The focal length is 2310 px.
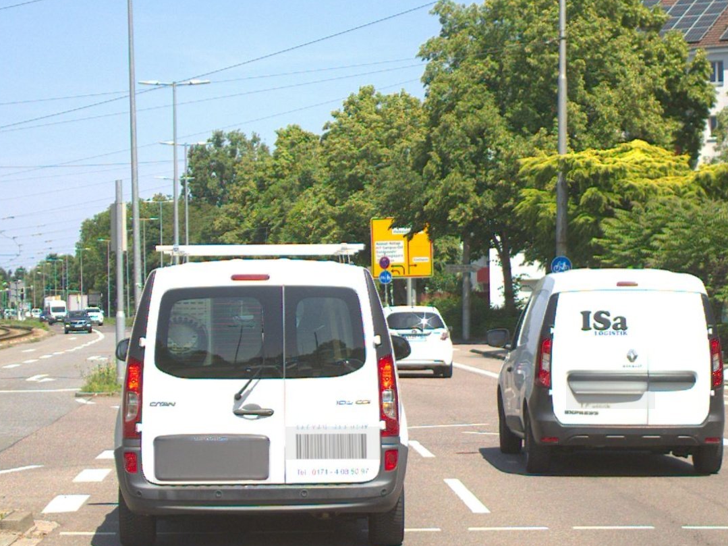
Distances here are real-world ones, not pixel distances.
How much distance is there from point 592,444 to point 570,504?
2348 mm

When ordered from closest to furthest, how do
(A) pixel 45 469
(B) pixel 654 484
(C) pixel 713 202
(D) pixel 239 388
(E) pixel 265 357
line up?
1. (D) pixel 239 388
2. (E) pixel 265 357
3. (B) pixel 654 484
4. (A) pixel 45 469
5. (C) pixel 713 202

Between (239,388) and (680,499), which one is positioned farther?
(680,499)

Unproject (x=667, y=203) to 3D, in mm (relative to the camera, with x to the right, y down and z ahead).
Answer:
(7708, -1750, 58820)

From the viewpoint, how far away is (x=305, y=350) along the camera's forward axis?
43.4 feet

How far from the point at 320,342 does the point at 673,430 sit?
652cm

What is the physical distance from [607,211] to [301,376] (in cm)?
5319

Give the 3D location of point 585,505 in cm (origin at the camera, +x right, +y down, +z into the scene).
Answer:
(162, 169, 1691)

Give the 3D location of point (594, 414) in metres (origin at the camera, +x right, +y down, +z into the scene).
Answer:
(1.91, 1.17, 19.17)

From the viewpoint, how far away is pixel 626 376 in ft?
62.8

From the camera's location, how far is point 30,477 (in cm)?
1994

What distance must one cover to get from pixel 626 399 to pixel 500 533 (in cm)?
437

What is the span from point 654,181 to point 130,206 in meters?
28.8

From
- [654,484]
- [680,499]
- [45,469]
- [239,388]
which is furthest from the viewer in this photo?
[45,469]

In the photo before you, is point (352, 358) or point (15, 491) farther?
point (15, 491)

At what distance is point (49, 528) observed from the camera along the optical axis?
50.3ft

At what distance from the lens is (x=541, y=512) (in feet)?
53.6

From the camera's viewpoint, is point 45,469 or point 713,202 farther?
point 713,202

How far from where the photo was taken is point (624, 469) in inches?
808

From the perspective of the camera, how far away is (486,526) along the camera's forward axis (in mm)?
15472

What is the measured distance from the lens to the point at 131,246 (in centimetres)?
3924

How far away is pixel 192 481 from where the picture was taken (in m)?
13.2

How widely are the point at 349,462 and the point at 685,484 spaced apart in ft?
20.5
